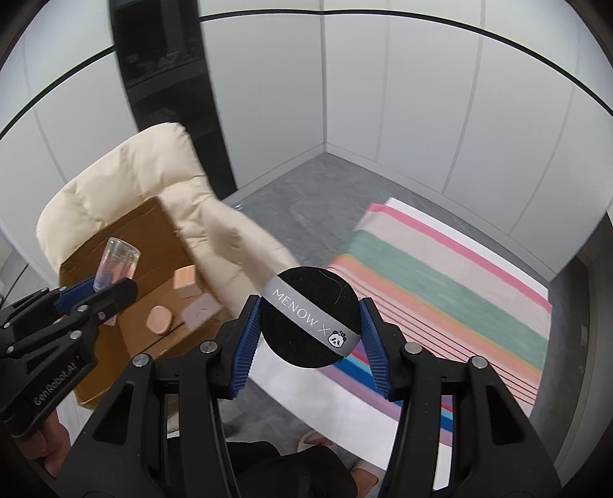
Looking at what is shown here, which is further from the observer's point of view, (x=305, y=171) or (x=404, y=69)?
(x=305, y=171)

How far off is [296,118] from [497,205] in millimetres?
1236

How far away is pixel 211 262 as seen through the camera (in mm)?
535

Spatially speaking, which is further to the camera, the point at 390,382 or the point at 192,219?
the point at 192,219

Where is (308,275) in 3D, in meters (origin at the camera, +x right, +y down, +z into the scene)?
(0.001, 0.018, 0.125)

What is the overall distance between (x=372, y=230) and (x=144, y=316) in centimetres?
56.7

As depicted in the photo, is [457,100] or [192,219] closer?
[192,219]

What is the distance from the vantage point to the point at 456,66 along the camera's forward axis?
0.661m

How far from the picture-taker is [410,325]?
37.4 centimetres

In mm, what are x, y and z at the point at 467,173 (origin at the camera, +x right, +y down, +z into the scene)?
(820, -348, 967)

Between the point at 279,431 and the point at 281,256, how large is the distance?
0.625 m

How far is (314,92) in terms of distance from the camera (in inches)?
49.06

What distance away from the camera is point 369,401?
0.296 meters

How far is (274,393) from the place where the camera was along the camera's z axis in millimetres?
314

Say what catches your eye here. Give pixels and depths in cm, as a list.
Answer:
- striped cloth [441,284]: 42.1 cm
- round black powder puff [303,318]: 11.4 cm
- grey floor [307,199]: 129.6 cm

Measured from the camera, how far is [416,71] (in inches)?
32.38

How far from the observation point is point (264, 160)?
1.291m

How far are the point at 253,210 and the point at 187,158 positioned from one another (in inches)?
29.86
